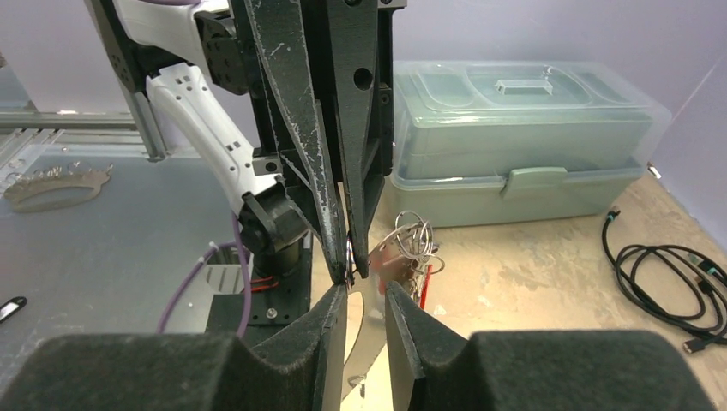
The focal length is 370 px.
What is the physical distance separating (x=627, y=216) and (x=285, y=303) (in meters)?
0.634

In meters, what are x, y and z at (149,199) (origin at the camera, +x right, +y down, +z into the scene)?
(-0.374, -0.018, 0.626)

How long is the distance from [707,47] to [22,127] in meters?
1.392

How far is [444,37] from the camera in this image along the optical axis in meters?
0.622

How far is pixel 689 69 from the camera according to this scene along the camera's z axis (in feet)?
2.291

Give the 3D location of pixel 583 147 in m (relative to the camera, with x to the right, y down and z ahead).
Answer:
(0.320, -0.094, 0.555)

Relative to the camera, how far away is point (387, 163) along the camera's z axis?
0.207 m

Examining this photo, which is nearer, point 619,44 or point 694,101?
point 619,44

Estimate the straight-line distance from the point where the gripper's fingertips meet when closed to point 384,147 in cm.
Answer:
8.1

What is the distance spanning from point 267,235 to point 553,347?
42.3 cm

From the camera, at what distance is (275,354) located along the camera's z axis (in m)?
0.040

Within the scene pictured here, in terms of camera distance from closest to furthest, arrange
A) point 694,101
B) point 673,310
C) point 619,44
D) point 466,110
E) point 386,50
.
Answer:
1. point 386,50
2. point 466,110
3. point 673,310
4. point 619,44
5. point 694,101

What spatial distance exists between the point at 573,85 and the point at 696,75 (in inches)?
13.19

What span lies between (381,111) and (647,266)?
2.063 ft

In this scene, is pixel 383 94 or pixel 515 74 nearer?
pixel 383 94

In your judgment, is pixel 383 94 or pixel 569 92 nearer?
pixel 383 94

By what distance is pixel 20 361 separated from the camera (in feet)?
1.408

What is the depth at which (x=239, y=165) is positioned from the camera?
44.1 centimetres

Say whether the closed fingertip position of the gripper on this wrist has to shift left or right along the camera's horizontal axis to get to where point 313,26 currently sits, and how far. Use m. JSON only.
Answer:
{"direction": "left", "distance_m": 0.023}

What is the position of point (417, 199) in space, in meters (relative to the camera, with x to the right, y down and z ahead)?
(0.070, -0.016, 0.562)

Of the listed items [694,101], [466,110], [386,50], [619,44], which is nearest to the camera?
[386,50]

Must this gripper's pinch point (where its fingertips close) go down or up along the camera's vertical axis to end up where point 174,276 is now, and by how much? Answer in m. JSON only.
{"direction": "down", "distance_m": 0.067}

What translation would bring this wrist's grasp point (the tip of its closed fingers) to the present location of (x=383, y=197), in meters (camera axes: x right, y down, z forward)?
(0.025, -0.049, 0.508)

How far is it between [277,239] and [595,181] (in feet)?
1.634

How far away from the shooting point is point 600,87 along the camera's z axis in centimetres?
58.2

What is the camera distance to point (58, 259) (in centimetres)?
53.1

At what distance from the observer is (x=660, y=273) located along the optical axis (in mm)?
596
